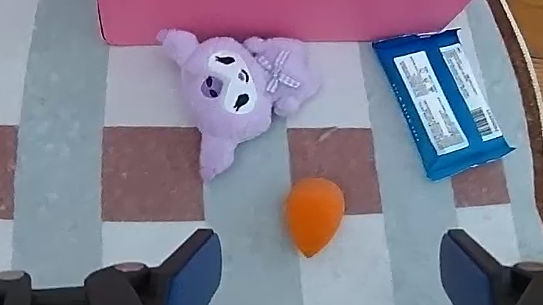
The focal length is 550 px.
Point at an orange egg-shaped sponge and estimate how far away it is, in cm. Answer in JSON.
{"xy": [313, 215], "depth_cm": 36.1}
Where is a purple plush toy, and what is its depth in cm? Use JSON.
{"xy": [238, 89], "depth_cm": 37.4}
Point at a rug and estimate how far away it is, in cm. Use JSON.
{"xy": [27, 99], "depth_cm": 36.1}
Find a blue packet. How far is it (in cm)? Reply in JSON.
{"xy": [442, 99], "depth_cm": 44.4}
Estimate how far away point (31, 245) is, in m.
0.322
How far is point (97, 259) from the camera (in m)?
0.334
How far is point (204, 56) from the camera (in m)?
0.377
